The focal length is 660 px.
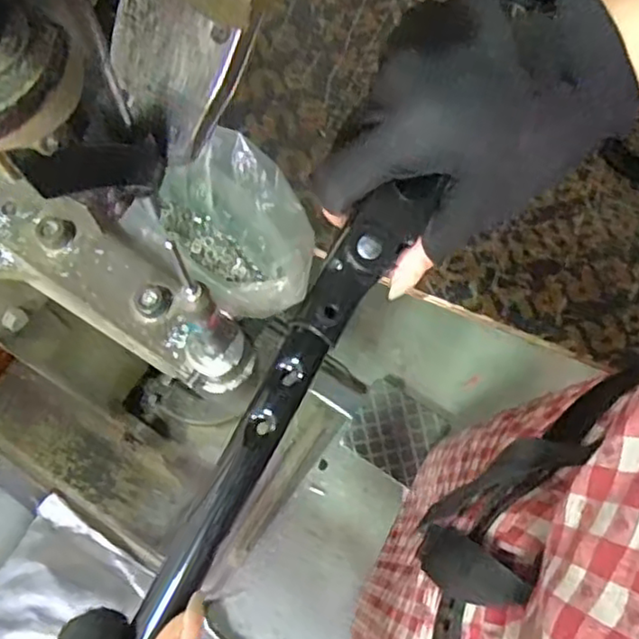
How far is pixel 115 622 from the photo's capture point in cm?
22.7

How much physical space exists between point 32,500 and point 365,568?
1.961 feet

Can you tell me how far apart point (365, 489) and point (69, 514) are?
20.46 inches

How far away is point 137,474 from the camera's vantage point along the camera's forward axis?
110.4cm

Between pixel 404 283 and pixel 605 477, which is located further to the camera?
pixel 404 283

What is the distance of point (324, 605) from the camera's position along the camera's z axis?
45.46 inches

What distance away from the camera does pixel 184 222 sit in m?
0.532

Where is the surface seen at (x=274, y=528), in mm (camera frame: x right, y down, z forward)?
(-79, 371, 1173)

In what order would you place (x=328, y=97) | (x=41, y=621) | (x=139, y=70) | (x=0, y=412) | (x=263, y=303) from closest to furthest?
(x=139, y=70), (x=263, y=303), (x=328, y=97), (x=41, y=621), (x=0, y=412)

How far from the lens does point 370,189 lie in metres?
0.263

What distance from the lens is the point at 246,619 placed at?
3.685ft

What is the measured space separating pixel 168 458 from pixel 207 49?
1.011 m

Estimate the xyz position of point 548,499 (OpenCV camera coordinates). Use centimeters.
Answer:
(11.8, 9.3, 34.1)

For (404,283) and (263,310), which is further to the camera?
(263,310)

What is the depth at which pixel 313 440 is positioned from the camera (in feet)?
4.039

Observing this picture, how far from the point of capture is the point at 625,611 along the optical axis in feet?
0.517

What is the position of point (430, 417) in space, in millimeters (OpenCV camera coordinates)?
(187, 164, 1110)

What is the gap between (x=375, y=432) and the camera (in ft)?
3.605

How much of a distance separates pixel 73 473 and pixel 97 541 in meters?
0.120

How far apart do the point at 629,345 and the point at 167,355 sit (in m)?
0.357

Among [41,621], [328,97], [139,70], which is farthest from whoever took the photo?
[41,621]

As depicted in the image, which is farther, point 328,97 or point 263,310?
point 328,97

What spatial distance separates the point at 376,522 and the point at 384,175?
1032 mm
